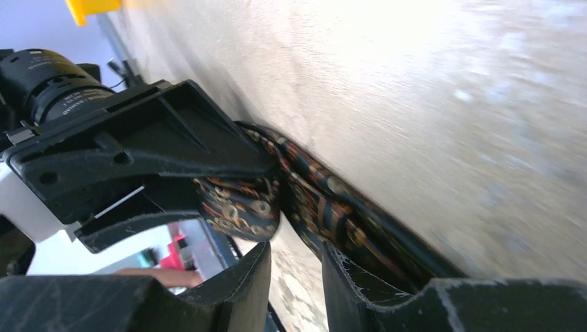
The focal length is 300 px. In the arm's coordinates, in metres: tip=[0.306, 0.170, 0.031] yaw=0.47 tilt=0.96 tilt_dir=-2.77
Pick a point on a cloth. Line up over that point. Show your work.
Cloth: at (331, 214)
Where the gripper would land: (321, 228)
Gap right in the image ≈ 0.006 m
Gap up in the image ≈ 0.016 m
Image right, in the arm's axes = (cos(yaw), sin(yaw)) = (cos(0.47), sin(0.47)) = (0.892, 0.453)
Image up, in the arm's axes = (-sin(yaw), cos(yaw)) = (-0.453, 0.892)
Move = gap right * image right + gap up * image up = 0.006 * (0.892, 0.453) + 0.016 * (-0.453, 0.892) = (-0.002, 0.017) m
Goal = tip + move = (0.306, 0.170) + (-0.002, 0.017) = (0.304, 0.187) m
Length of the move = sqrt((-0.002)^2 + 0.017^2) = 0.017 m
Lined up before moving (within 0.02 m)? 0.017 < 0.02, so yes
